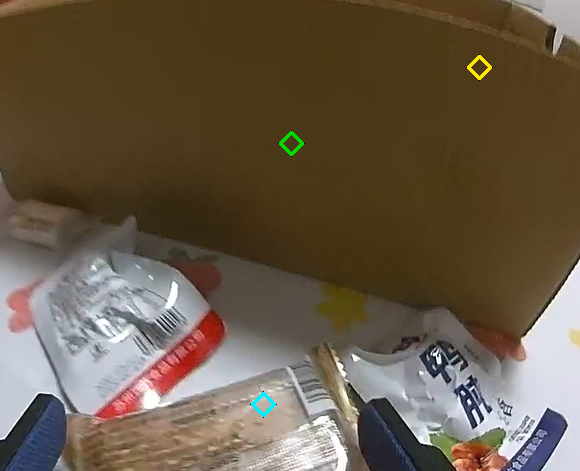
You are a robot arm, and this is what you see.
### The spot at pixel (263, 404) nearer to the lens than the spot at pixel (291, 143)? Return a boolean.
True

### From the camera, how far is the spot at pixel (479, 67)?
That's 107 mm.

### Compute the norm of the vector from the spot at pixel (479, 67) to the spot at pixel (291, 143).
Somewhere around 71 mm.

